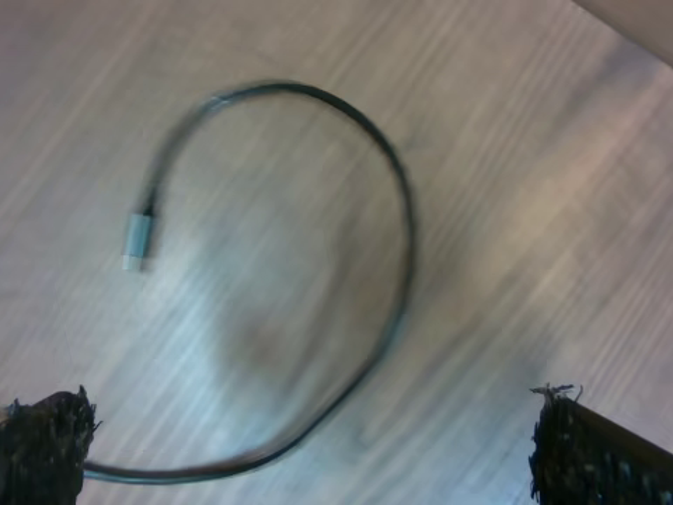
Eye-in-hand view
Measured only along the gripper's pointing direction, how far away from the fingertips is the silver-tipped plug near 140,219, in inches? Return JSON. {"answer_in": 5.6}
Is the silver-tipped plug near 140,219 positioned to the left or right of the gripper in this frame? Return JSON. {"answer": "left"}
